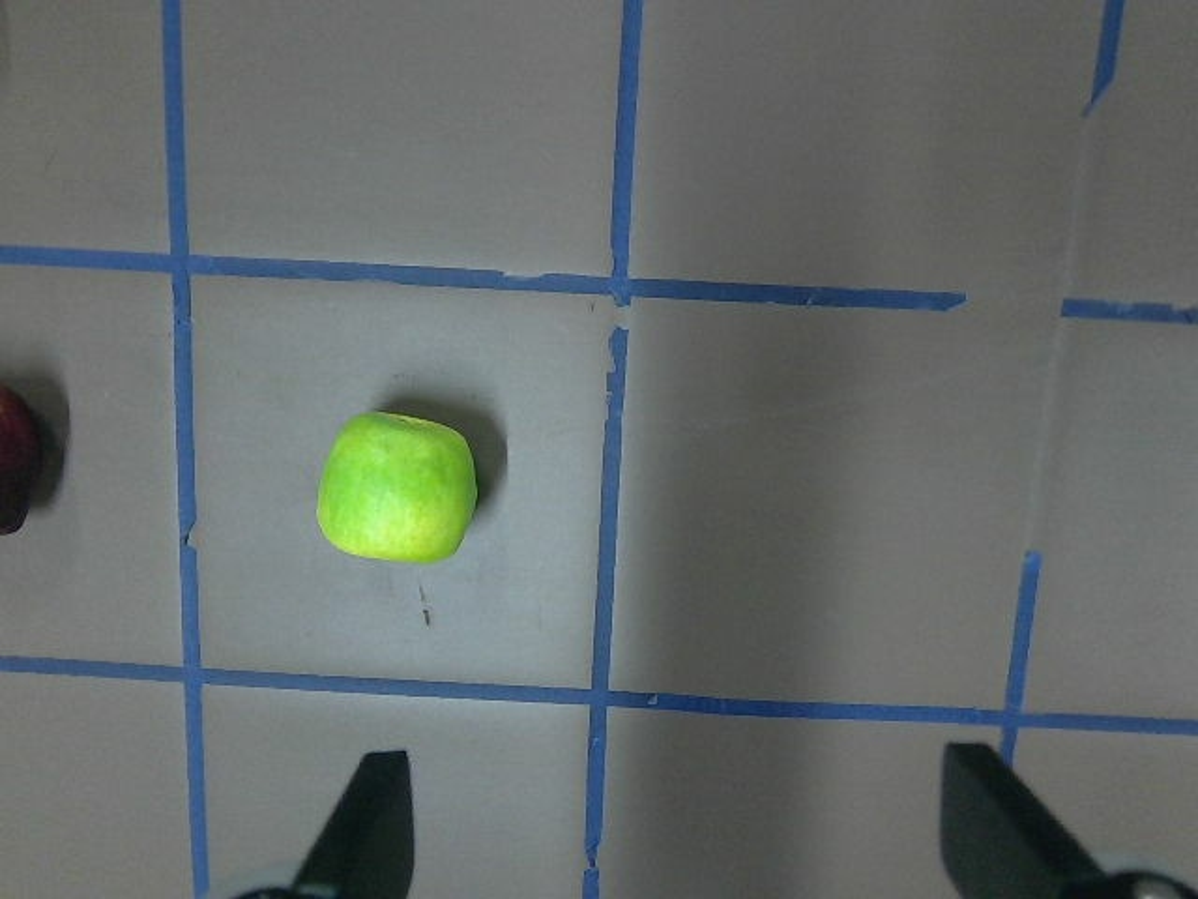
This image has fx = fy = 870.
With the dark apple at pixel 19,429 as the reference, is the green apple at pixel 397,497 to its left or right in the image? right
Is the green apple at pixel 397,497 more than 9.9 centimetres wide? no
